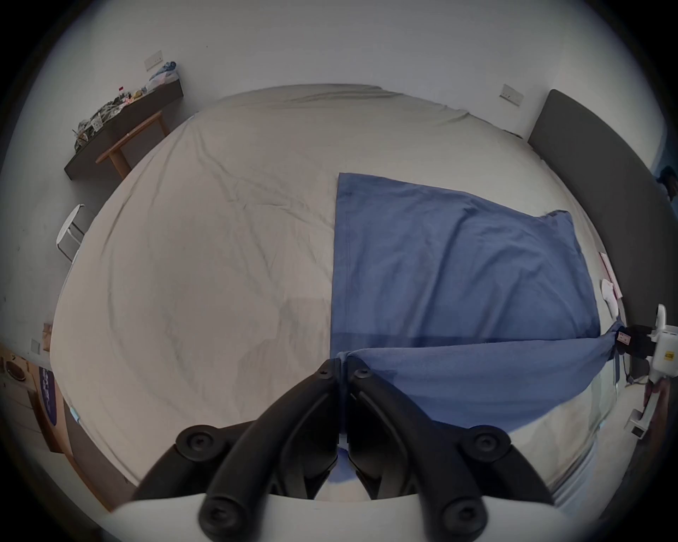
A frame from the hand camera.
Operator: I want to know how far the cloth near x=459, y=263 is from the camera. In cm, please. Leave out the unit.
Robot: 25
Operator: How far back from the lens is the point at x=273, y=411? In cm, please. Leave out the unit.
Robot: 6
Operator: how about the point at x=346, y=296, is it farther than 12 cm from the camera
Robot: yes
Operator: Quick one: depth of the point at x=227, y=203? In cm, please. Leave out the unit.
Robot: 29
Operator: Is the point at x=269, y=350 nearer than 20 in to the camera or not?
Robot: yes
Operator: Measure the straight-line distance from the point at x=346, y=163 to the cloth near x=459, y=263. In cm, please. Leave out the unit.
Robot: 27
